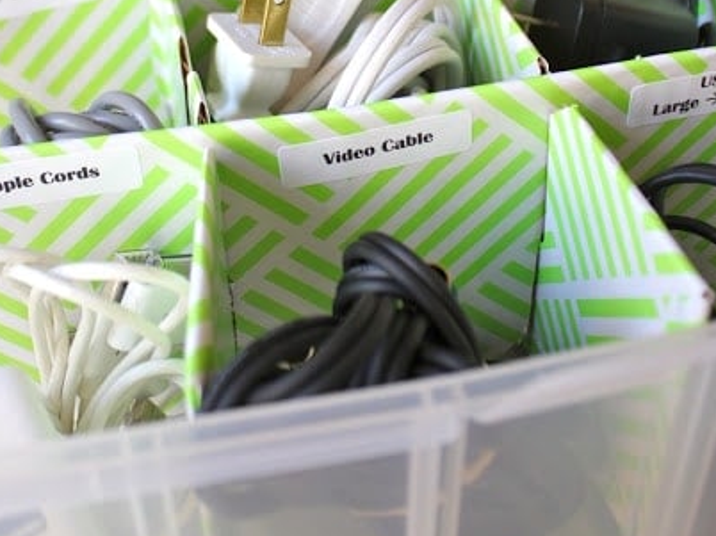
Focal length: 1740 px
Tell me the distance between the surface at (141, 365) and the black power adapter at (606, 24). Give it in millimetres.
~151 millimetres

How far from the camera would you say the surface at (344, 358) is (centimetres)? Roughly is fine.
That's 34 centimetres.

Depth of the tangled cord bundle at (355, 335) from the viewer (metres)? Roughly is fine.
Around 0.34 metres.

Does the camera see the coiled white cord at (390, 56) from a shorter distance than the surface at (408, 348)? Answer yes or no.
no

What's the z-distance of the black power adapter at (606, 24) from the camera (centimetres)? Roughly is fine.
It's about 45 centimetres away.

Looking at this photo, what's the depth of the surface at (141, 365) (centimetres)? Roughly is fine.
It's 38 centimetres away.

